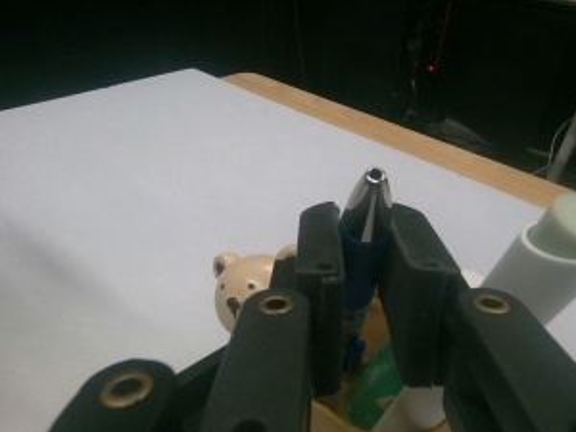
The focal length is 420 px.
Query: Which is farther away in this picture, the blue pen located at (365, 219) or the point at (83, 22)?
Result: the point at (83, 22)
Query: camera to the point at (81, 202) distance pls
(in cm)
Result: 31.5 centimetres
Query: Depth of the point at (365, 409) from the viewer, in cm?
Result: 12.7 centimetres
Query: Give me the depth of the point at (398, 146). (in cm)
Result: 45.5 centimetres
